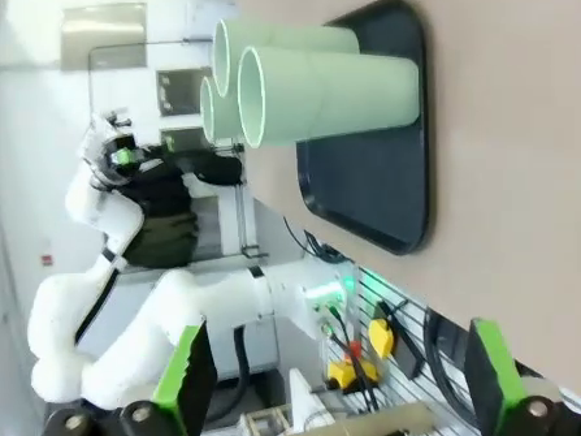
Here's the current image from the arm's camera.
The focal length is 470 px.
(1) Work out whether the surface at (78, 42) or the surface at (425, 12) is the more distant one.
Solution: The surface at (78, 42).
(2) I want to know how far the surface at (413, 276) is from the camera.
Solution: 48 cm.
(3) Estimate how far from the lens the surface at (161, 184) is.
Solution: 395 cm.
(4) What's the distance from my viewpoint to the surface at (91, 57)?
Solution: 390 cm.
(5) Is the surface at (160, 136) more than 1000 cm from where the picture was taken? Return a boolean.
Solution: False
